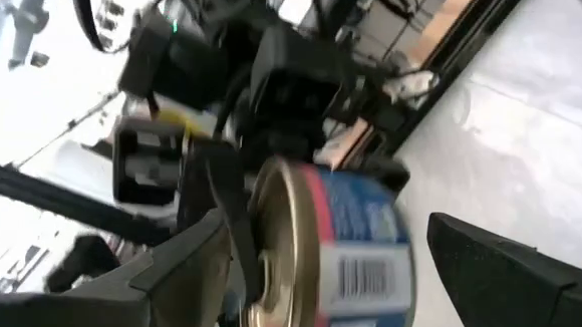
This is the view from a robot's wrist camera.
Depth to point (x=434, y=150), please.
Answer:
42.0 cm.
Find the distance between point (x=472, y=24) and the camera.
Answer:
44.6 cm.
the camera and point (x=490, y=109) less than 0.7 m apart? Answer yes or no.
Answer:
Yes.
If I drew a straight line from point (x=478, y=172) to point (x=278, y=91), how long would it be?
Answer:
27.3 cm.
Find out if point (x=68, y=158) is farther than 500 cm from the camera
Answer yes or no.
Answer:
No.
